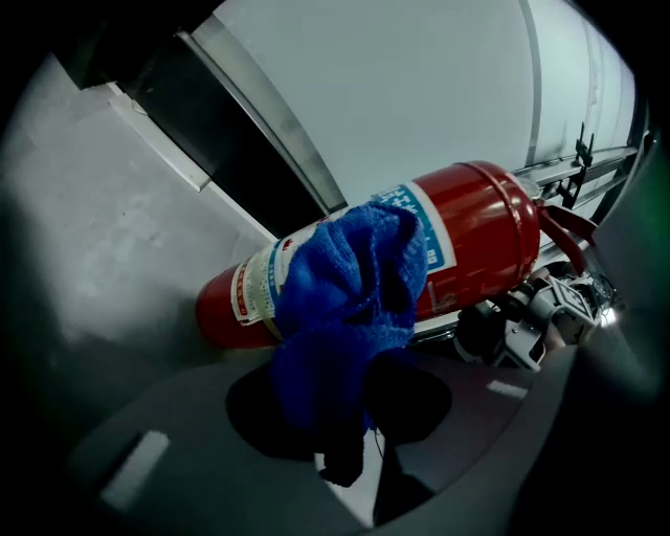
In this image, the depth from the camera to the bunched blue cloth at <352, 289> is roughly 8.8 centimetres.
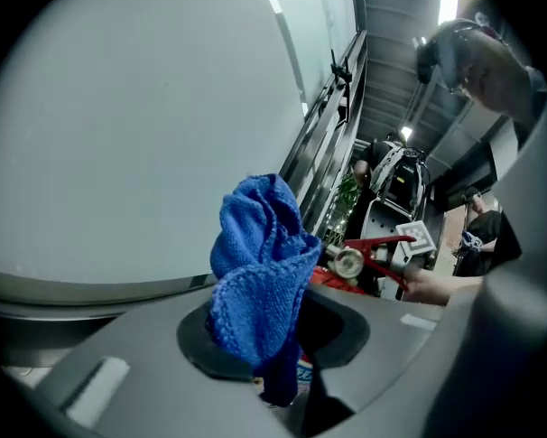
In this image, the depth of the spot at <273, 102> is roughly 27.0 centimetres.
